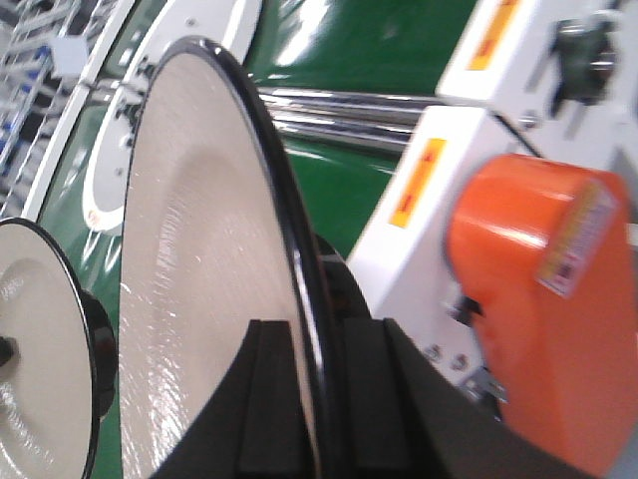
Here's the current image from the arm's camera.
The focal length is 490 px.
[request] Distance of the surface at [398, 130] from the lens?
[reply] Roughly 54.4 centimeters.
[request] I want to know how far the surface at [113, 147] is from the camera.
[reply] That's 126.3 centimeters.
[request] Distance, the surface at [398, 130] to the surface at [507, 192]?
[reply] About 17.9 centimeters.
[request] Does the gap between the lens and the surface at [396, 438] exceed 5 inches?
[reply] nope
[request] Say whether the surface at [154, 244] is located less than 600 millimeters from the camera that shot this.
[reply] yep
